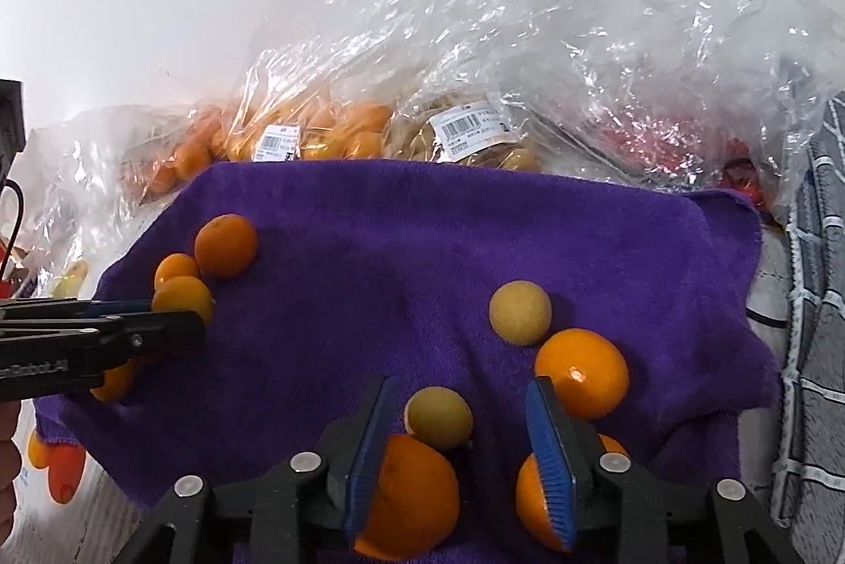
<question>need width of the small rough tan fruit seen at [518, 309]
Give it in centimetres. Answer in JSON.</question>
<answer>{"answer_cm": 2.6}</answer>
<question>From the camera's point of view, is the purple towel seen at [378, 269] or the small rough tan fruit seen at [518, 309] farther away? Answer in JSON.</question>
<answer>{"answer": "purple towel"}</answer>
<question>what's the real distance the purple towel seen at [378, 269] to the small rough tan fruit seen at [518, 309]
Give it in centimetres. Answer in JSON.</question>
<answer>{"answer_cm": 8.4}</answer>
